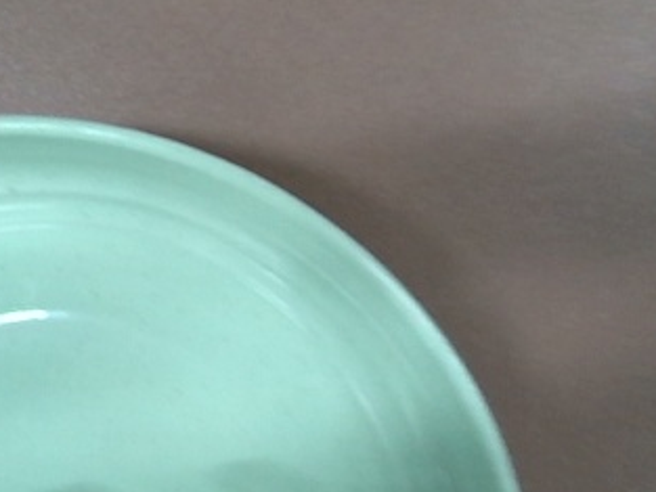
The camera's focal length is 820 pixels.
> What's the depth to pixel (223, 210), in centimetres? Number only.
15.6
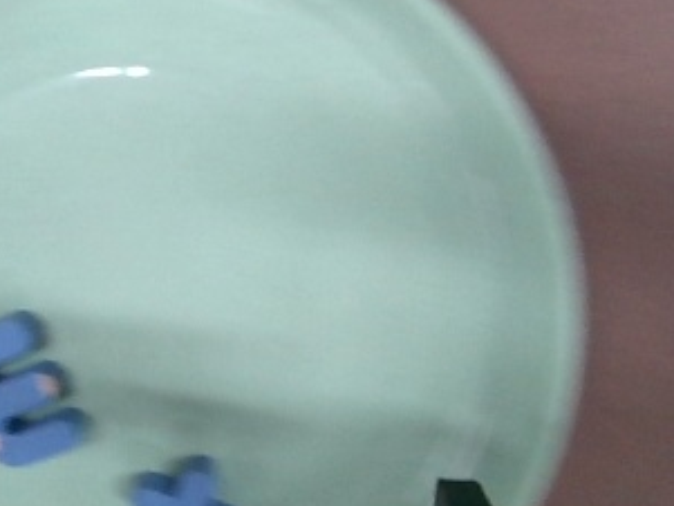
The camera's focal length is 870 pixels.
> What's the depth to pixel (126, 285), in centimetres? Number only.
20.7
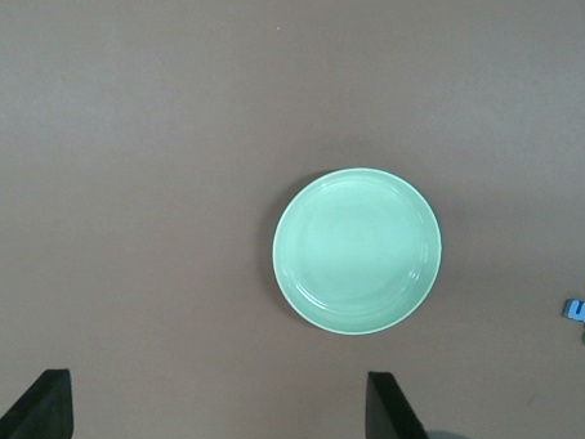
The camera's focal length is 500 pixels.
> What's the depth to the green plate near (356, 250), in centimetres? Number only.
61.6
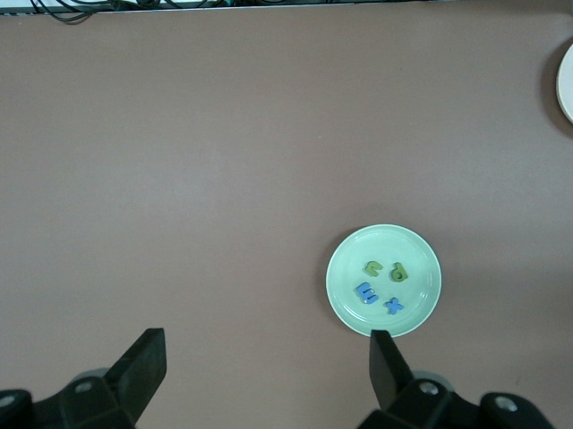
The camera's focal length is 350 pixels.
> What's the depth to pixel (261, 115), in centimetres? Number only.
62.1
